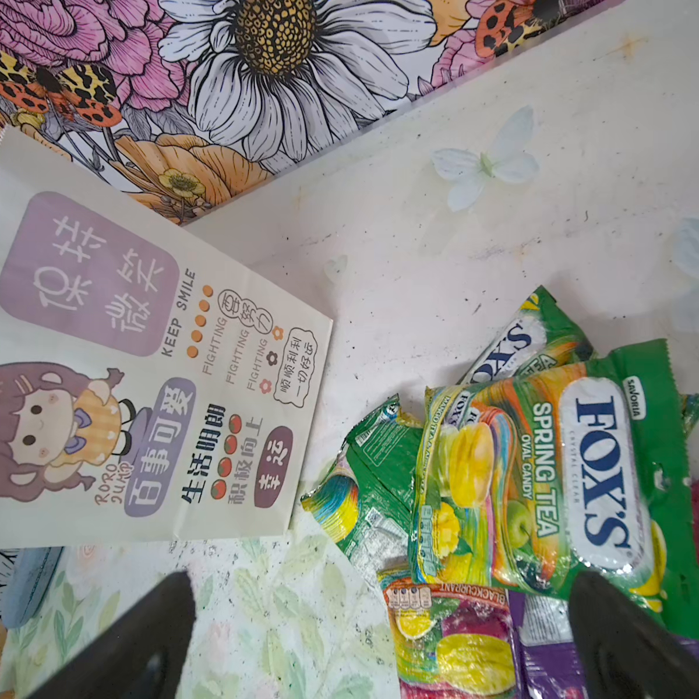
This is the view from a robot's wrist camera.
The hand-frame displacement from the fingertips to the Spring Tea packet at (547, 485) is 92 mm right, 68 mm down and 108 mm forward.
